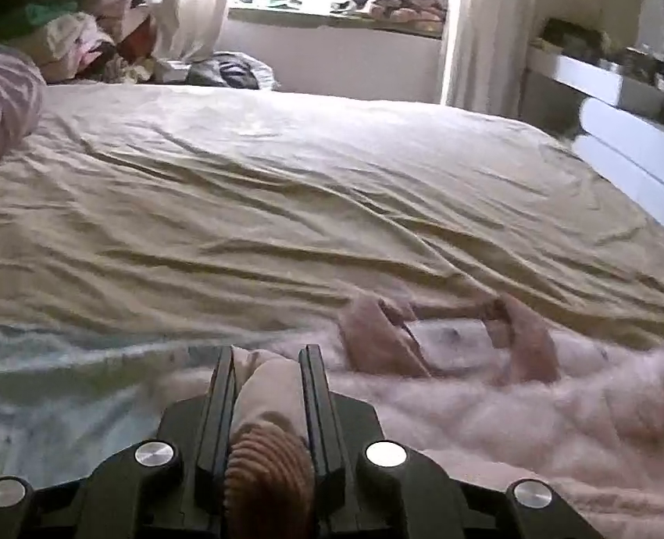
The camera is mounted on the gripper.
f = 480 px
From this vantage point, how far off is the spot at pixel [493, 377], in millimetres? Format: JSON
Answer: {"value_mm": 451}
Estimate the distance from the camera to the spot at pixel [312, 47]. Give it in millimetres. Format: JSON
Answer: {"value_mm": 2412}
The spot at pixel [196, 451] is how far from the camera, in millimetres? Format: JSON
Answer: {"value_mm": 81}
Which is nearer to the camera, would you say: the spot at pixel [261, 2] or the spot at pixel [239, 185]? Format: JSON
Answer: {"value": "spot at pixel [239, 185]"}
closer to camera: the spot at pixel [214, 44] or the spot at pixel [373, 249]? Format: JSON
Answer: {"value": "spot at pixel [373, 249]"}
